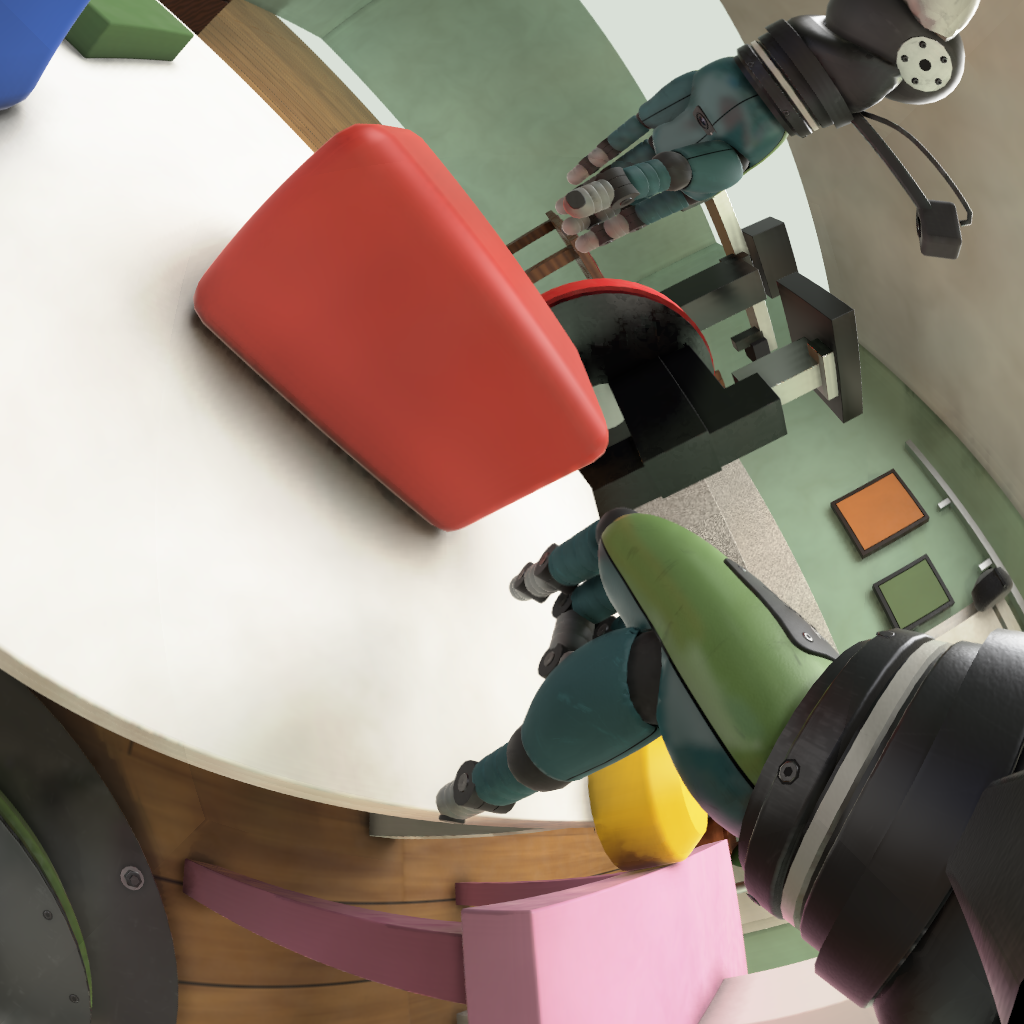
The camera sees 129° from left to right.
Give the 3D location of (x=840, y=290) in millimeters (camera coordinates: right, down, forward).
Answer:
(2775, -1871, 2811)

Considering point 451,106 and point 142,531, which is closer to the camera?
point 142,531

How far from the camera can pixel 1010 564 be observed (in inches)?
58.68

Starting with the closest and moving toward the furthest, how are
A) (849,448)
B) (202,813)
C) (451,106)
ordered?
(202,813)
(849,448)
(451,106)

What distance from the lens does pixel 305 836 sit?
17.87 inches

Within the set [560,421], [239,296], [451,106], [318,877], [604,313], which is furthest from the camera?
[451,106]

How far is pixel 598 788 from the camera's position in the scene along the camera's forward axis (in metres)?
0.309

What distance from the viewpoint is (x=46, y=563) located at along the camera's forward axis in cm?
8.5

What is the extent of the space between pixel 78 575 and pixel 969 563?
10.740 feet

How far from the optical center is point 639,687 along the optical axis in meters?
0.089

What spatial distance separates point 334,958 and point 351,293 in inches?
15.04

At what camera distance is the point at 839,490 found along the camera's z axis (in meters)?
2.520

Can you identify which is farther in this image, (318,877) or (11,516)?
(318,877)

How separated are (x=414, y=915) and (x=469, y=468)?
71.8 centimetres

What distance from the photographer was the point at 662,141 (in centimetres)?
20.9

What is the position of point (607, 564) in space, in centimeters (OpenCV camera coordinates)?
(2.6, 1.4, 12.2)

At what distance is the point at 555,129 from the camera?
4088 millimetres

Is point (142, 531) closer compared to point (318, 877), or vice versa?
point (142, 531)

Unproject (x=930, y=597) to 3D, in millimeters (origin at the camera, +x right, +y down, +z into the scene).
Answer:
(2345, 479, 1747)

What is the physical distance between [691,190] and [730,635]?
0.749 feet

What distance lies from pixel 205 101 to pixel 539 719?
1.706ft

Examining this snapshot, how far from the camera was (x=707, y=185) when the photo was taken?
18.0 cm

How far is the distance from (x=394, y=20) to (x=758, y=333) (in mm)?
5700
